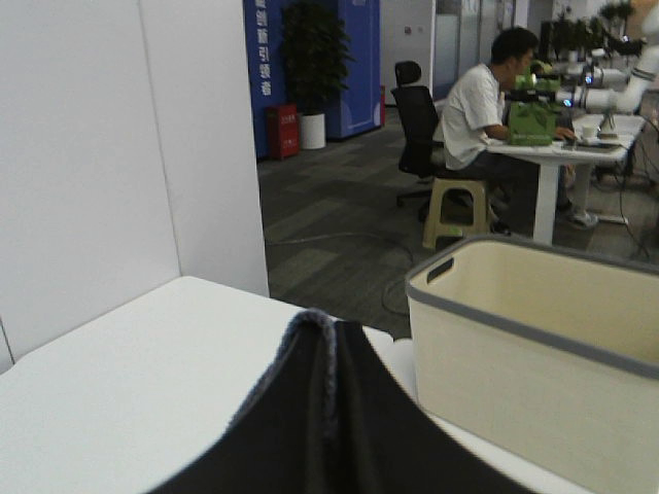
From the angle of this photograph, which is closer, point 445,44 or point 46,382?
point 46,382

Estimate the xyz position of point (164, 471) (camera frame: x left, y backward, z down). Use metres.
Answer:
(0.216, -0.678, 0.328)

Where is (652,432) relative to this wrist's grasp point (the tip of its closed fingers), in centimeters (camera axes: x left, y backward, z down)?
(-33.3, -40.4, 18.3)

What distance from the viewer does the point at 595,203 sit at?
12.069 ft

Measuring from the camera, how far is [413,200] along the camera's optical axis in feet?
13.099

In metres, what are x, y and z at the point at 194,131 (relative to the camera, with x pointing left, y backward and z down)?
(0.329, -1.252, -0.229)

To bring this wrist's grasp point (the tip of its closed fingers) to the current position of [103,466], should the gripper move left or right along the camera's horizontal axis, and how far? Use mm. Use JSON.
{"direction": "left", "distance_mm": 303}

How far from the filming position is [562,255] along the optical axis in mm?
778

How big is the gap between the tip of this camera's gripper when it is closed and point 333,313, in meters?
2.393

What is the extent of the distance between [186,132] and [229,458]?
123.6 cm

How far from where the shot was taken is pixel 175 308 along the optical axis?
1.092 metres

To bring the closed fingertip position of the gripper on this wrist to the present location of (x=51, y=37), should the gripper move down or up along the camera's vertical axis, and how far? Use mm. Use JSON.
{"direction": "up", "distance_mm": 364}

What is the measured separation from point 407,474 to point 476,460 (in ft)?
0.036

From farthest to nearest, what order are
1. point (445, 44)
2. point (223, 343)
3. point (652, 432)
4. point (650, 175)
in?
1. point (445, 44)
2. point (650, 175)
3. point (223, 343)
4. point (652, 432)

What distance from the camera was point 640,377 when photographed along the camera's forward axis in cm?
51.3

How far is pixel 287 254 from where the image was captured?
3182mm

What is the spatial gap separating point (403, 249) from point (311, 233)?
27.23 inches

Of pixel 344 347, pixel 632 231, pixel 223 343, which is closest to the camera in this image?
pixel 344 347

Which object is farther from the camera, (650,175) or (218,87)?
(650,175)

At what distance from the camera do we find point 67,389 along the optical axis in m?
0.853

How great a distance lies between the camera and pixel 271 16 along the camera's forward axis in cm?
531.9

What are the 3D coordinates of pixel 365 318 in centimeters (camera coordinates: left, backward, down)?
(-17.7, -241.8, 45.0)

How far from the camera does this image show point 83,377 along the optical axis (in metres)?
0.884

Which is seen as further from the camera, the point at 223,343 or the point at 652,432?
the point at 223,343

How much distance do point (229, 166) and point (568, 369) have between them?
1.041 m

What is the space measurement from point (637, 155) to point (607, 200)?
0.744m

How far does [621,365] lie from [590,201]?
11.840 ft
